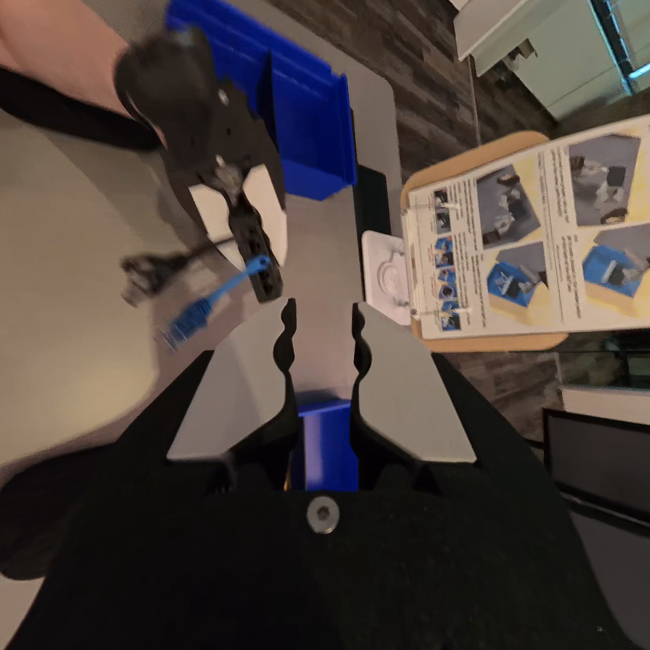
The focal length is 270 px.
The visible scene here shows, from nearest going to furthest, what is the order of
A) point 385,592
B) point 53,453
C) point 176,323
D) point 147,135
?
point 385,592
point 176,323
point 53,453
point 147,135

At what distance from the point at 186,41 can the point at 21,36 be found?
317 millimetres

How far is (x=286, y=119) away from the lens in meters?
0.548

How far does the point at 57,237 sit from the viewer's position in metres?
0.346

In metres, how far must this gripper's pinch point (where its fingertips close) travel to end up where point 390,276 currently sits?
0.565

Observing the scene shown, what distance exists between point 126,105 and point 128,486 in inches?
14.63

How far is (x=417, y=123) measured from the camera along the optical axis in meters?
2.094

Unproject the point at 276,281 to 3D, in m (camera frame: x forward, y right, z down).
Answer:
(0.278, -0.049, -0.044)

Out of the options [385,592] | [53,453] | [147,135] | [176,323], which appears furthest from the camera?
[147,135]

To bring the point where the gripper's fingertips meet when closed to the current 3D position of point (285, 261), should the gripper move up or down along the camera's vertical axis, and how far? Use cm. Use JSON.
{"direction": "up", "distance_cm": 11.2}

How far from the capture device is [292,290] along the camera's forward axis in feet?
1.736

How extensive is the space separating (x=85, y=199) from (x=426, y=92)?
2.772 meters

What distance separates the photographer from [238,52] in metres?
0.450

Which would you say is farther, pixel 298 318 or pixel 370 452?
pixel 298 318

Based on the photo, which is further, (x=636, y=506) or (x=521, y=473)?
(x=636, y=506)

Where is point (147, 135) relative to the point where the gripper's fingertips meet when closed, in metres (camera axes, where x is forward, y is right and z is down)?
(0.254, -0.258, -0.265)

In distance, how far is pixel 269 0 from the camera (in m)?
1.419

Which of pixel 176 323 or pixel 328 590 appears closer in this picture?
pixel 328 590

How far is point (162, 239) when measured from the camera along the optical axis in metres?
0.412

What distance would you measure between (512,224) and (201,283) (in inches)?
19.95

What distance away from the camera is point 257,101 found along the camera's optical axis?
1.677ft

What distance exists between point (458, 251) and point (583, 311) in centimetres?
19.5

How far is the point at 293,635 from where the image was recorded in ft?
0.120

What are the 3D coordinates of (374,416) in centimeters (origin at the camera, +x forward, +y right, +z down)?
(7.1, 1.3, 2.4)

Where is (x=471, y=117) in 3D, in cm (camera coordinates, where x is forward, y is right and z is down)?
(263.3, 141.7, -200.5)

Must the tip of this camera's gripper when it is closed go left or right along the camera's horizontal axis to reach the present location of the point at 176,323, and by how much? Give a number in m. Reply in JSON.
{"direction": "left", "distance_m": 0.074}

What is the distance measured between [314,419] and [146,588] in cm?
51.1
